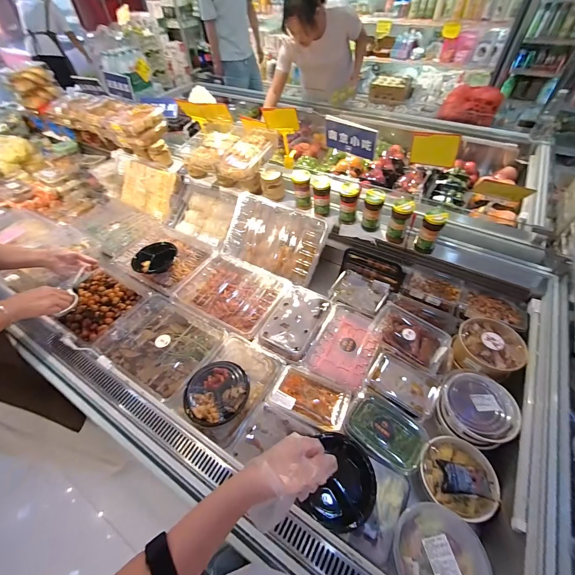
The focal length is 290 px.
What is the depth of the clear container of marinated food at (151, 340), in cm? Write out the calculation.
Opposite edges: (126, 313), (195, 372)
Actual size ≈ 28.5 cm
Size in the image = √((195 - 126)² + (372 - 313)²) = 91 px
Distance from the camera = focal length × actual size / size in the image = 290 × 28.5 / 91 = 90.8 cm
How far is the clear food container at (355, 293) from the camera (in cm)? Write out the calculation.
Opposite edges: (334, 282), (384, 303)
Actual size ≈ 18.6 cm
Size in the image = √((384 - 334)² + (303 - 282)²) = 54 px
Distance from the camera = focal length × actual size / size in the image = 290 × 18.6 / 54 = 99.9 cm
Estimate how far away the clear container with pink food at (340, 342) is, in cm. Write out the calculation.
Opposite edges: (362, 314), (327, 380)
Actual size ≈ 22.5 cm
Size in the image = √((362 - 327)² + (380 - 314)²) = 75 px
Distance from the camera = focal length × actual size / size in the image = 290 × 22.5 / 75 = 87.0 cm
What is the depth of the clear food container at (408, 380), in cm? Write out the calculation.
Opposite edges: (370, 367), (436, 402)
Actual size ≈ 19.9 cm
Size in the image = √((436 - 370)² + (402 - 367)²) = 75 px
Distance from the camera = focal length × actual size / size in the image = 290 × 19.9 / 75 = 76.9 cm
